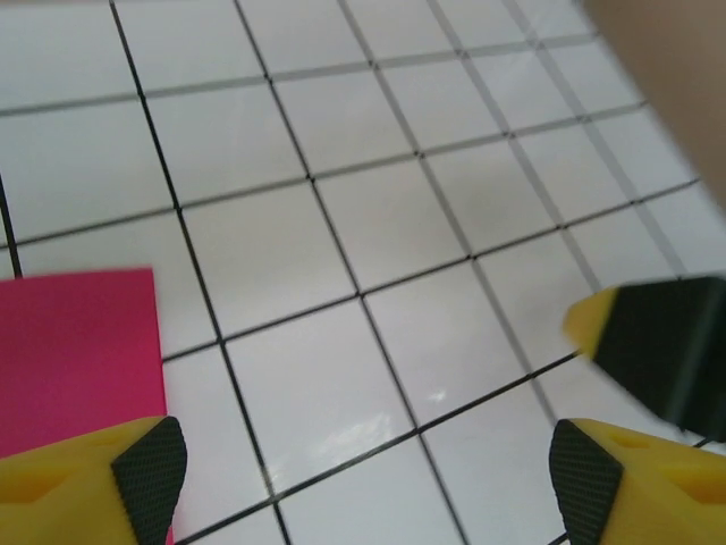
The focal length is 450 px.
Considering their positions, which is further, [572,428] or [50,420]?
[50,420]

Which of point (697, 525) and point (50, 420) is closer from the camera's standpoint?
point (697, 525)

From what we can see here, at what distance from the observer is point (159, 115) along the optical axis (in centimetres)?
33.4

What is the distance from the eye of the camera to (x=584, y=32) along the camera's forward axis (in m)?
0.513

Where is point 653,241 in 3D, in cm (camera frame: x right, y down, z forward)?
(27.5, -3.2, 41.7)

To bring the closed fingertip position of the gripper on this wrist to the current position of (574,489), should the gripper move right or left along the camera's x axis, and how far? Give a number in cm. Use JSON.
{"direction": "right", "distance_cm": 4.0}

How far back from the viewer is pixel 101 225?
0.965 feet

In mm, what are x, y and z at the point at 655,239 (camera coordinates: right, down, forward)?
(277, -34, 419)

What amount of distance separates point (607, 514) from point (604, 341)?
0.420ft

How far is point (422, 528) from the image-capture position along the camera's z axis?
0.903 ft

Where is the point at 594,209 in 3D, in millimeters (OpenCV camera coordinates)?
(217, -61, 414)

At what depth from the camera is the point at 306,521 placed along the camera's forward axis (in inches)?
10.27

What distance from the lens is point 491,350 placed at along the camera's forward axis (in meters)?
0.332

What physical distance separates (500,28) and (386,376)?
15.59 inches

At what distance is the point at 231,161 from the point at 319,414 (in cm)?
19.4

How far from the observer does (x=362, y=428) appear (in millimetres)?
289

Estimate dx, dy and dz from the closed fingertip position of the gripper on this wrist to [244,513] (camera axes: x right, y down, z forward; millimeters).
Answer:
(-68, 102, 161)

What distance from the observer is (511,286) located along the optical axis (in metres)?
0.358

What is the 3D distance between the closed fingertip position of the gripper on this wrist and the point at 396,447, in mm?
211

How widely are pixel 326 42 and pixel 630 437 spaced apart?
410 mm

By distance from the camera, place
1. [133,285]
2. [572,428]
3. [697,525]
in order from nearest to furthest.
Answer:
[697,525] → [572,428] → [133,285]

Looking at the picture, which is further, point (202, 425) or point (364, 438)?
point (364, 438)

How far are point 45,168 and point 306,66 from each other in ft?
0.711

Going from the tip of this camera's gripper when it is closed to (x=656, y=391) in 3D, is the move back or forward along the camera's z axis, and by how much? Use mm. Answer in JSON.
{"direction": "forward", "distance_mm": 72}

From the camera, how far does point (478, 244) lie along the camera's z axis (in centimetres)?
36.5

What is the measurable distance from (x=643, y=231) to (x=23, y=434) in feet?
1.640

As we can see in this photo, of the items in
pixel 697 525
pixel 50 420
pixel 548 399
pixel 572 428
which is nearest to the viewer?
pixel 697 525
